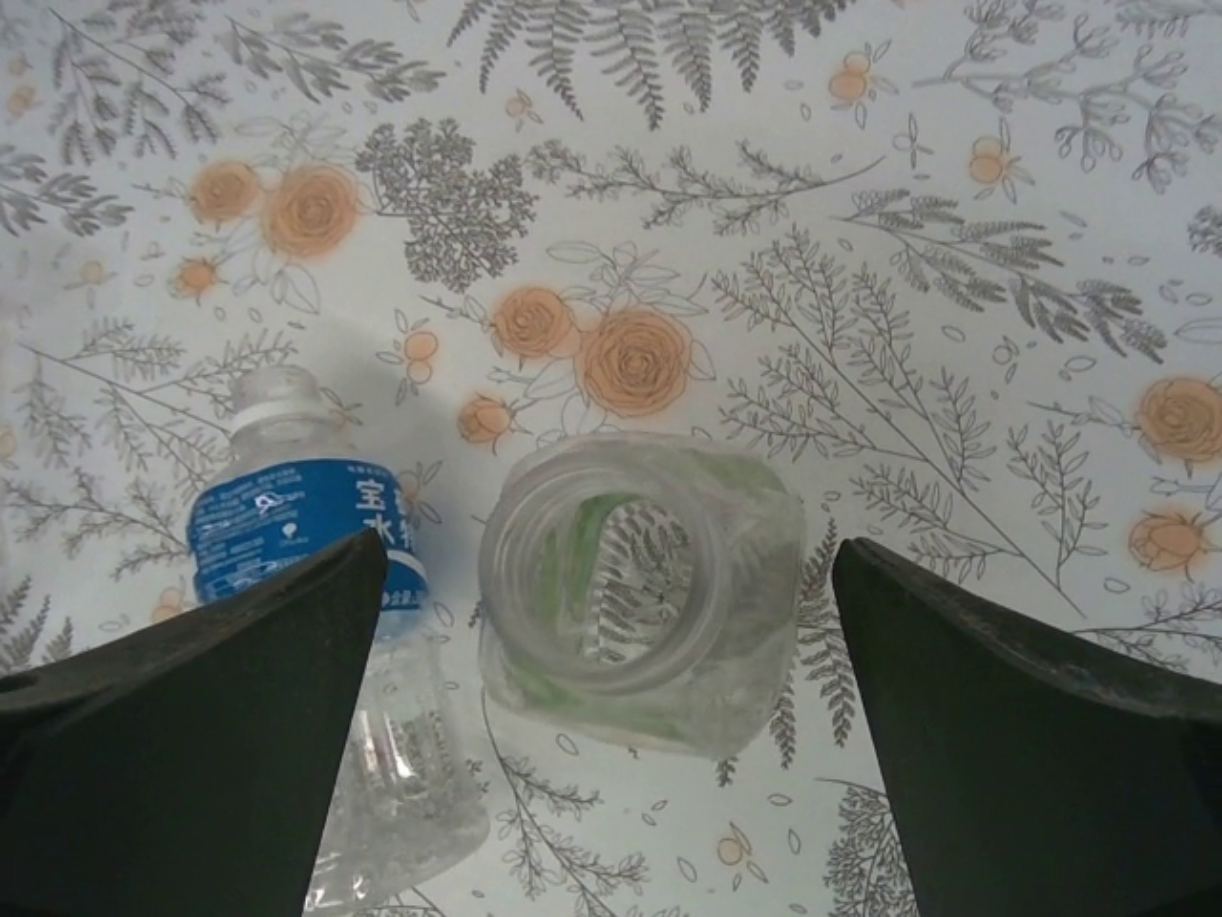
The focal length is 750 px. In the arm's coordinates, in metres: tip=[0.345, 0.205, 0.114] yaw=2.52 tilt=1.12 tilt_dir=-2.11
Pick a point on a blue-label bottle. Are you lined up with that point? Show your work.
Blue-label bottle: at (308, 512)
Going straight down, the gripper lands at: (663, 587)
Offset right in the picture ≈ -0.092 m
Offset up in the picture ≈ 0.017 m
Picture right, in the arm's axes = (cos(yaw), sin(yaw)) = (cos(2.52), sin(2.52)) = (-0.813, 0.582)
Picture up, in the arm's axes = (-sin(yaw), cos(yaw)) = (-0.582, -0.813)
Move = offset right * picture right + offset up * picture up = -0.092 * (-0.813, 0.582) + 0.017 * (-0.582, -0.813) = (0.065, -0.067) m
Goal = tip + move = (0.345, 0.205) + (0.065, -0.067) = (0.410, 0.138) m
Distance to move = sqrt(0.065^2 + (-0.067)^2) = 0.093 m
Lined up (within 0.02 m)? 0.093 >= 0.02, so no
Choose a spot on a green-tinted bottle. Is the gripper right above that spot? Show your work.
Green-tinted bottle: at (640, 575)
Going straight down, the gripper lands at: (663, 587)
Offset right in the picture ≈ -0.008 m
Offset up in the picture ≈ 0.004 m
Picture right, in the arm's axes = (cos(yaw), sin(yaw)) = (cos(2.52), sin(2.52)) = (-0.813, 0.582)
Picture up, in the arm's axes = (-sin(yaw), cos(yaw)) = (-0.582, -0.813)
Move = offset right * picture right + offset up * picture up = -0.008 * (-0.813, 0.582) + 0.004 * (-0.582, -0.813) = (0.004, -0.008) m
Goal = tip + move = (0.345, 0.205) + (0.004, -0.008) = (0.349, 0.197) m
Distance to move = sqrt(0.004^2 + (-0.008)^2) = 0.009 m
Lined up (within 0.02 m)? 0.009 < 0.02, so yes
